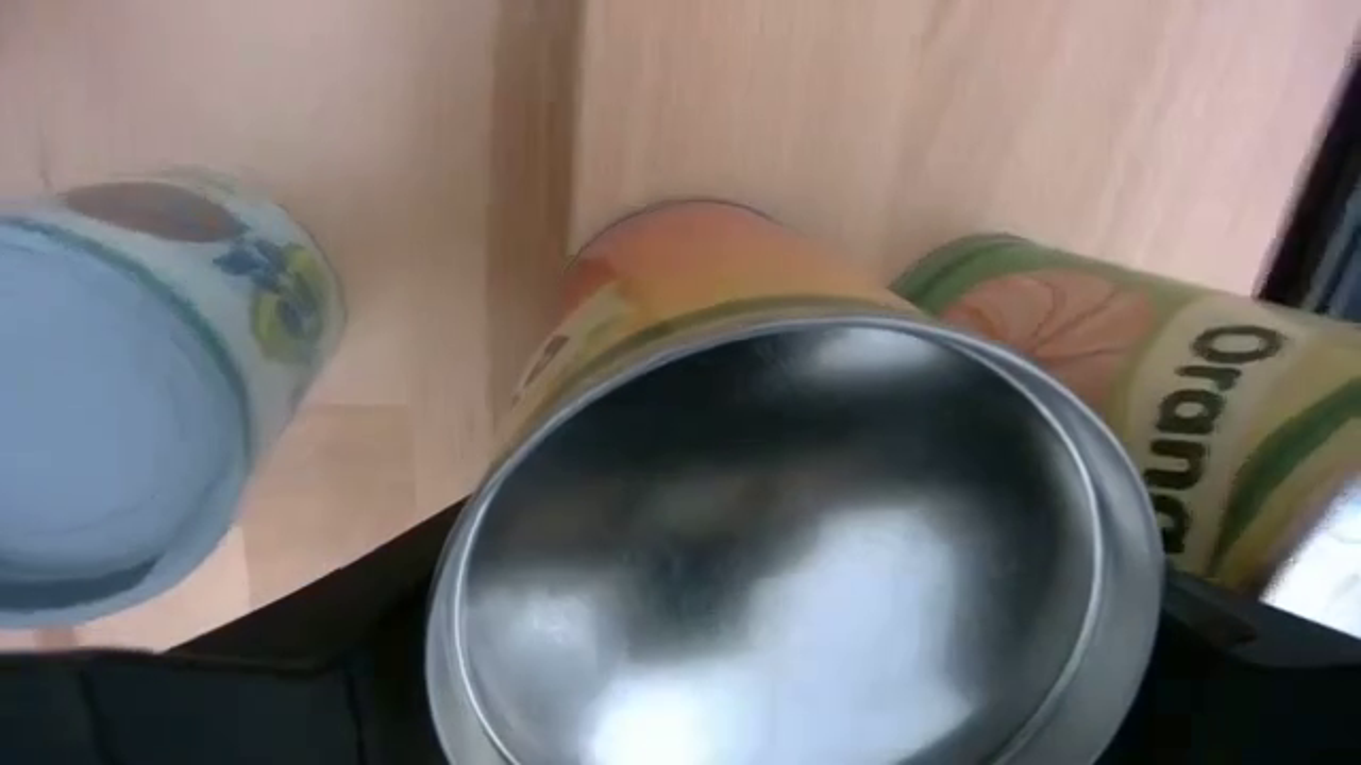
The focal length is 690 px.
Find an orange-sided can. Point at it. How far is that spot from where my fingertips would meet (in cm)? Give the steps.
Where the fingertips would meet: at (743, 505), depth ≈ 10.9 cm
Orange-sided can: at (792, 555), depth ≈ 7.7 cm
Ahead = object depth - fingertip depth = 7.7 - 10.9 = -3.2 cm
Right of the fingertips ≈ 0.2 cm
Down from the fingertips ≈ 0.0 cm
Straight-line distance = √(ahead² + right² + down²) = √((-3.2)² + 0.2² + 0.0²) = 3.2 cm
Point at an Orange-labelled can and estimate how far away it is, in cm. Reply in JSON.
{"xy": [1191, 394], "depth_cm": 10.4}
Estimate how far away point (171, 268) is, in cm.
10.4
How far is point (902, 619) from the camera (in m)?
0.079
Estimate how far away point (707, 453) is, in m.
0.074
